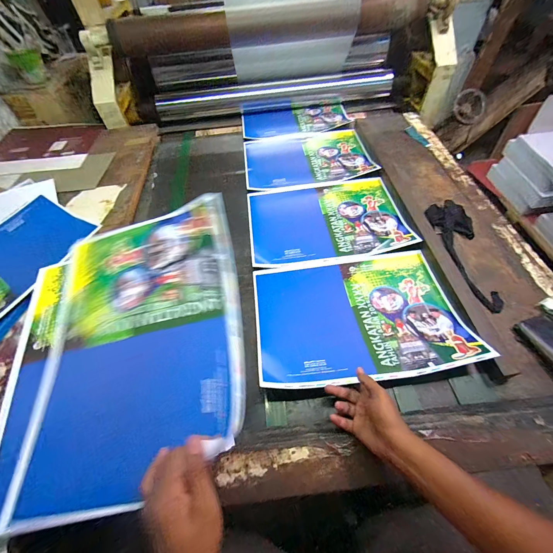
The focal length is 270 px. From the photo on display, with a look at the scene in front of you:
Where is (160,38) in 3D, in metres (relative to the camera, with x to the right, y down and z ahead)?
(-0.463, -0.949, 1.090)

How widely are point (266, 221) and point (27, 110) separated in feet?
3.841

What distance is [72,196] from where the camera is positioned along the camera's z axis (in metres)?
0.817

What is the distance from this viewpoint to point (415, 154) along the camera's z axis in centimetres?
101.5

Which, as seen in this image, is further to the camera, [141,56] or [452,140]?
[452,140]

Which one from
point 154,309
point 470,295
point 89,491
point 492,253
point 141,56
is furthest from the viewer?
point 141,56

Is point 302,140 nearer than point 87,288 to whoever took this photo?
No

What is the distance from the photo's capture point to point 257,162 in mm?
1078

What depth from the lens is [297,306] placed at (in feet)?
2.205

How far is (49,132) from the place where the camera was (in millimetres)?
1107

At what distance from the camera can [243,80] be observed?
114.7cm

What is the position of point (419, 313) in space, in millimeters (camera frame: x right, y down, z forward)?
(326, 84, 623)

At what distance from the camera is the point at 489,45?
1.936 metres

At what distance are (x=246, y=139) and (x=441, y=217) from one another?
785 millimetres

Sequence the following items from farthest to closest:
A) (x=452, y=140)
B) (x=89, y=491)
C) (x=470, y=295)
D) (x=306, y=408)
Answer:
(x=452, y=140) > (x=470, y=295) > (x=306, y=408) > (x=89, y=491)

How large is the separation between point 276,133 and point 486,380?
1092mm

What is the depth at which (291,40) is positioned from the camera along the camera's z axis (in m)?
1.056

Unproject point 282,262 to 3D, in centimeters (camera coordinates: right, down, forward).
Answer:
(1.7, -3.7, 73.6)

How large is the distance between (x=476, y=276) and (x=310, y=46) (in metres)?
1.061

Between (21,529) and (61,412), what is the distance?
131mm

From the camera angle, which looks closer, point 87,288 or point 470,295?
point 87,288

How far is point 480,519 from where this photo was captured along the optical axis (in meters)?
0.347

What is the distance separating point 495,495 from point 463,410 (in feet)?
0.524
